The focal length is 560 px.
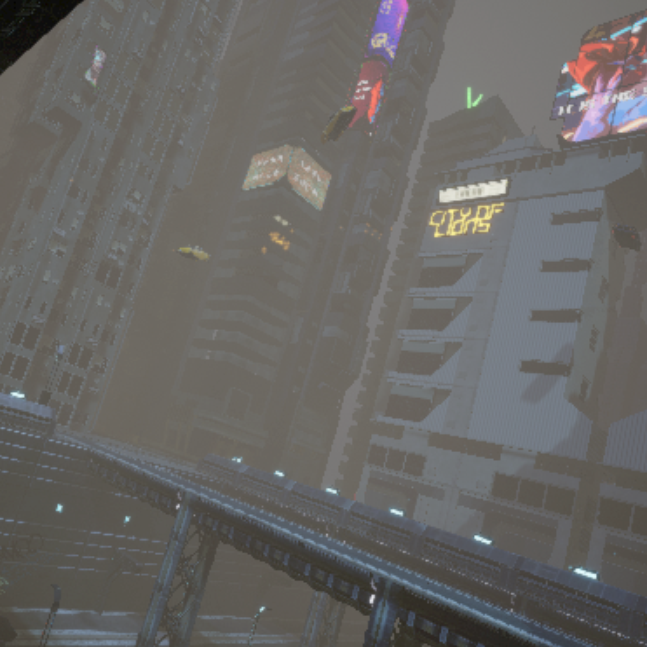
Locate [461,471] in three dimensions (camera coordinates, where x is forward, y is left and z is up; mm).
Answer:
(65270, -14921, -16799)

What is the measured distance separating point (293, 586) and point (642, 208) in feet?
194

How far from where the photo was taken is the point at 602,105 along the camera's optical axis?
72.6 metres

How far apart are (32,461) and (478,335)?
171 ft

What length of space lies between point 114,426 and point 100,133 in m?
38.9

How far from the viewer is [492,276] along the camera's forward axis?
7250cm

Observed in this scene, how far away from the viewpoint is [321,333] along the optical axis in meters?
78.6

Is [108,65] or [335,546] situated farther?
[108,65]

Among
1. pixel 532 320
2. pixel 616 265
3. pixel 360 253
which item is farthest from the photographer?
pixel 360 253

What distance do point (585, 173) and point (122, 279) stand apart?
54.0 meters

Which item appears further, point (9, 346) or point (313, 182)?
point (313, 182)

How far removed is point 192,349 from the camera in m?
75.6

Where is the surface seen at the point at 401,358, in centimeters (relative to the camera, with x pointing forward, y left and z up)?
(7633, -981, -481)

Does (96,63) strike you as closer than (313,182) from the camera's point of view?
Yes

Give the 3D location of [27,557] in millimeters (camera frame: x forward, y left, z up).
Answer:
(36259, 21137, -16749)

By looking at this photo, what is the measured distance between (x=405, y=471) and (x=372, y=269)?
28812 millimetres

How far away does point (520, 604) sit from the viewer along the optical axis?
33.9 m

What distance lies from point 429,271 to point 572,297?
18617 millimetres

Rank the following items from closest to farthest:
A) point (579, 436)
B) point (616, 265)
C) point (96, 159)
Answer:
1. point (96, 159)
2. point (579, 436)
3. point (616, 265)

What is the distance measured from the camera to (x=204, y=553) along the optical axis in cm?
3295

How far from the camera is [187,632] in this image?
1230 inches

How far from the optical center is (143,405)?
72293 mm

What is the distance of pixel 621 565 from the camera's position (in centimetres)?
5394
